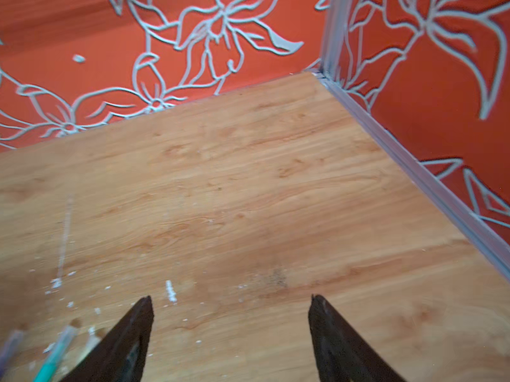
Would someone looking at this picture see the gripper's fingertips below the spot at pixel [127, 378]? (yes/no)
no
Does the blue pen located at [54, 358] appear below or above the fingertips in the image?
below
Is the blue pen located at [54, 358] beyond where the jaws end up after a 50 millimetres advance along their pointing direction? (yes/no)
yes
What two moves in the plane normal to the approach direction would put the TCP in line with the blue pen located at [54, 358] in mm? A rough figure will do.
198 left; 187 down
